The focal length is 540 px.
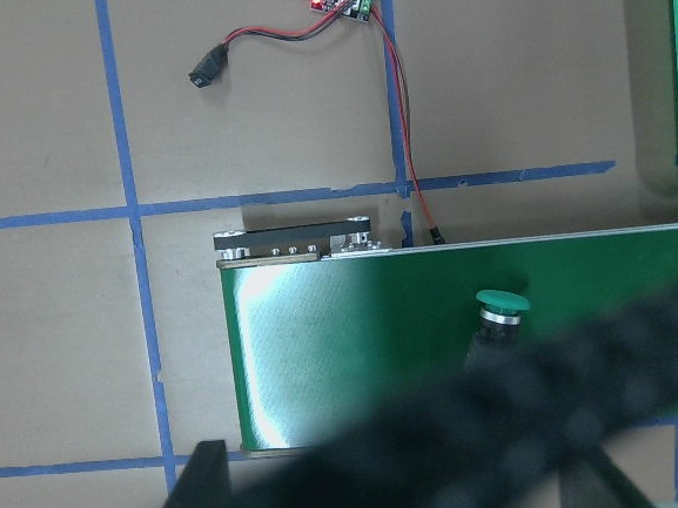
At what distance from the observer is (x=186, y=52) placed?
1.522 ft

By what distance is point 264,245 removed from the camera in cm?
42.8

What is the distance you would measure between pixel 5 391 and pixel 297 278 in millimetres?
316

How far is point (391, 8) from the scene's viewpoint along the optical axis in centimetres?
45.5

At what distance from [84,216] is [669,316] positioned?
455mm

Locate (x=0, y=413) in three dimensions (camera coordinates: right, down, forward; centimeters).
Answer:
(-31.9, 15.1, 51.6)

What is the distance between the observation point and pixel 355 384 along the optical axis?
1.405ft

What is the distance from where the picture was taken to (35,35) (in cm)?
46.6

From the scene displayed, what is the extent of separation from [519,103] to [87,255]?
0.402 m

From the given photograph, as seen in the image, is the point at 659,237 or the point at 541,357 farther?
the point at 659,237

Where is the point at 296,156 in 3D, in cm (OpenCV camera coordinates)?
(-3.7, -8.5, 47.4)

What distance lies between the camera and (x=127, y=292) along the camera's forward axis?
496mm

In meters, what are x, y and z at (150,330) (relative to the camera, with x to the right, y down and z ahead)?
(-0.171, 0.070, 0.500)

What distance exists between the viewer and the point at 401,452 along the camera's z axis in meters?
0.150

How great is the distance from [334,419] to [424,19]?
1.107 ft

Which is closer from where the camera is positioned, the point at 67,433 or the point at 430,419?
the point at 430,419

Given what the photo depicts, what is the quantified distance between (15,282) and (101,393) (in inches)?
5.03

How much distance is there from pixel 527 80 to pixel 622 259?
0.169 metres

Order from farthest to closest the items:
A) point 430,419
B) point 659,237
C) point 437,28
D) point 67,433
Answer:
point 67,433 → point 437,28 → point 659,237 → point 430,419

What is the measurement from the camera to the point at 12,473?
525 millimetres

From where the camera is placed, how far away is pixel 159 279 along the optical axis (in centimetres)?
49.3

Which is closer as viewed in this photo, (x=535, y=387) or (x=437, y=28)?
(x=535, y=387)

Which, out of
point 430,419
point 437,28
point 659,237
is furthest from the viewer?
point 437,28
